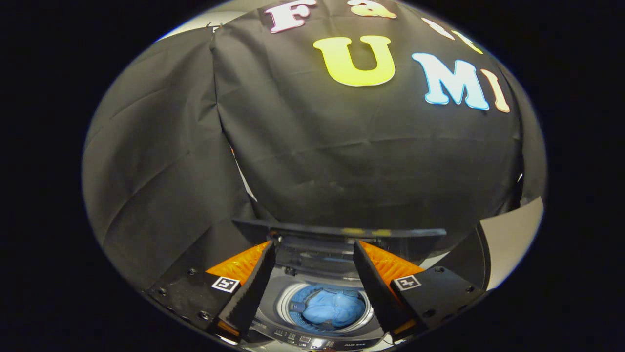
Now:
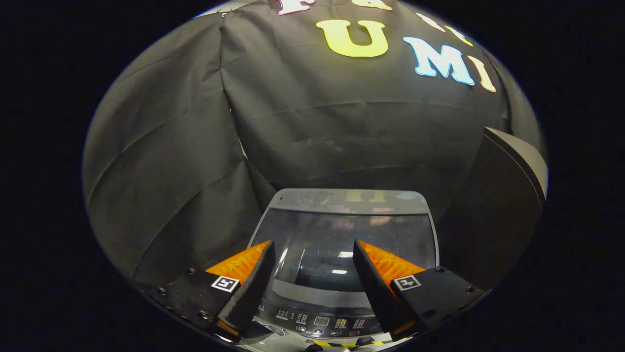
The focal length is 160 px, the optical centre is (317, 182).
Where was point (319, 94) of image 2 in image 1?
[321, 133]
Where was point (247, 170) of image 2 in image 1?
[253, 209]
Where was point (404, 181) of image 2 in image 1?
[408, 216]
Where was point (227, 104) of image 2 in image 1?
[229, 146]
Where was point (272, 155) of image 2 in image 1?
[277, 195]
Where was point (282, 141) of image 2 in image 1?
[286, 182]
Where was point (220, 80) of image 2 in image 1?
[218, 119]
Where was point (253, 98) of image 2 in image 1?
[253, 139]
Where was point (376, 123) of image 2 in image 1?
[381, 163]
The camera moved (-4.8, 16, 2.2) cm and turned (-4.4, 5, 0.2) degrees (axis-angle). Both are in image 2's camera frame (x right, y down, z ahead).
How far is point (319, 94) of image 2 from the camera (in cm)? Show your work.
In image 1: (321, 133)
Lens distortion: too large to triangulate
Depth ≈ 59.7 cm
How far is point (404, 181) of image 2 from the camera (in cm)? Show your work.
In image 1: (408, 216)
Lens distortion: too large to triangulate
Depth ≈ 79.0 cm
